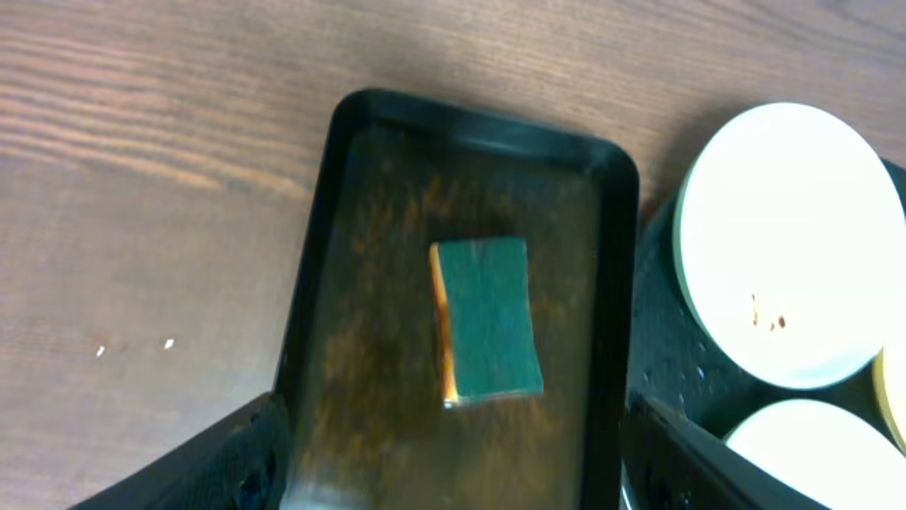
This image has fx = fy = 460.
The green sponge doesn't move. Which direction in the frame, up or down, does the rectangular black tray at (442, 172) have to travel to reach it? Down
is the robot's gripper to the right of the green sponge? No
